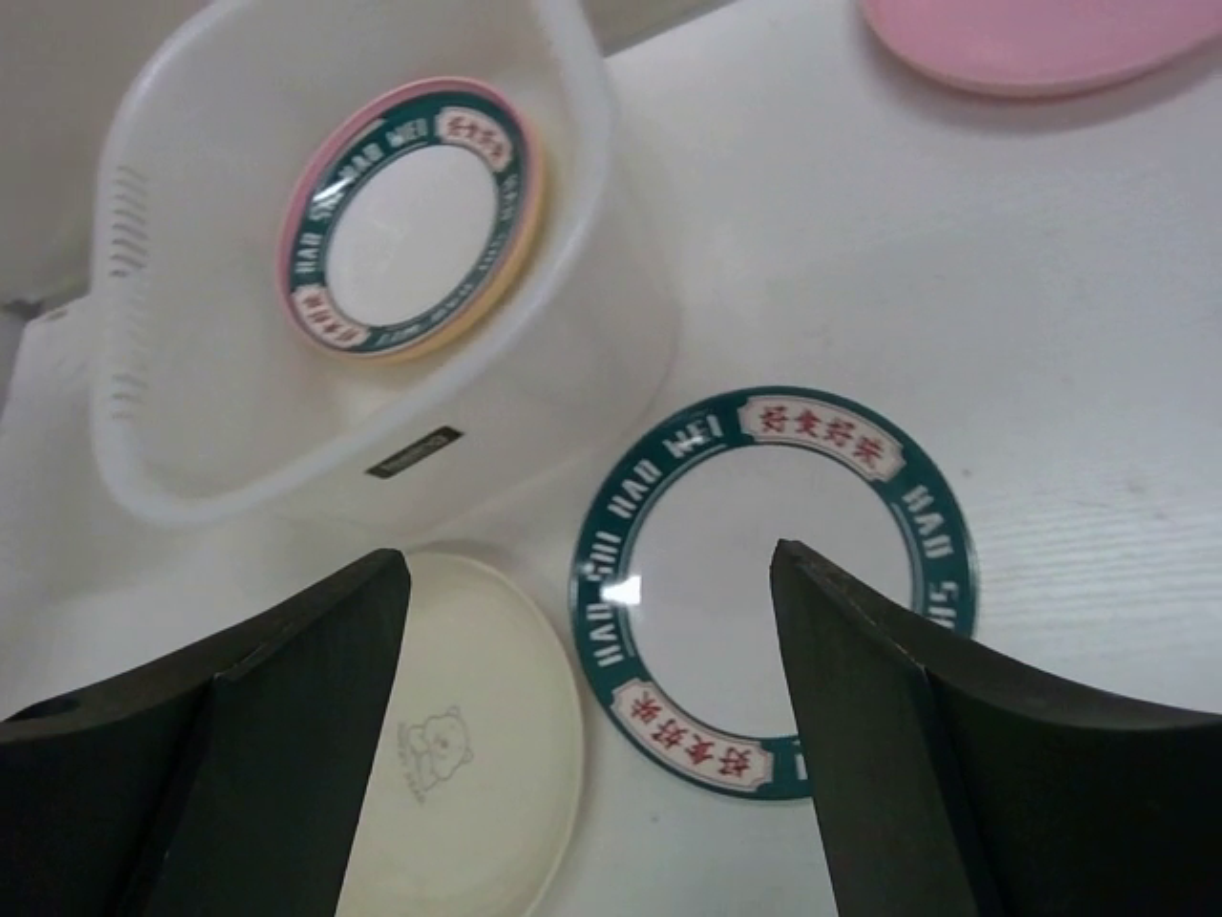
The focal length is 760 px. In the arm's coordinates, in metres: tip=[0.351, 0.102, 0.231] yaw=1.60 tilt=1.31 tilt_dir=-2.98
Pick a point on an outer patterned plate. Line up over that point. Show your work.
Outer patterned plate: at (669, 581)
Where the gripper would land: (821, 678)
Gap right in the image ≈ -0.065 m
Gap up in the image ≈ 0.048 m
Image right, in the arm's axes = (cos(yaw), sin(yaw)) = (cos(1.60), sin(1.60)) = (-0.029, 1.000)
Image up, in the arm's axes = (-sin(yaw), cos(yaw)) = (-1.000, -0.029)
Move = gap right · image right + gap up · image up = -0.065 · (-0.029, 1.000) + 0.048 · (-1.000, -0.029) = (-0.046, -0.066) m
Target = tip + move = (0.351, 0.102) + (-0.046, -0.066) = (0.305, 0.036) m
Length of the move = √((-0.046)² + (-0.066)²) = 0.080 m
Lined up already (within 0.02 m)? 0.080 ≥ 0.02, so no
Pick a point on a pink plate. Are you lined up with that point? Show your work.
Pink plate: at (982, 46)
Where the gripper would land: (821, 678)
Gap right in the image ≈ 0.119 m
Gap up in the image ≈ 0.298 m
Image right, in the arm's axes = (cos(yaw), sin(yaw)) = (cos(1.60), sin(1.60)) = (-0.029, 1.000)
Image up, in the arm's axes = (-sin(yaw), cos(yaw)) = (-1.000, -0.029)
Move = gap right · image right + gap up · image up = 0.119 · (-0.029, 1.000) + 0.298 · (-1.000, -0.029) = (-0.301, 0.110) m
Target = tip + move = (0.351, 0.102) + (-0.301, 0.110) = (0.050, 0.212) m
Length of the move = √((-0.301)² + 0.110²) = 0.320 m
Lined up (within 0.02 m)? 0.320 ≥ 0.02, so no
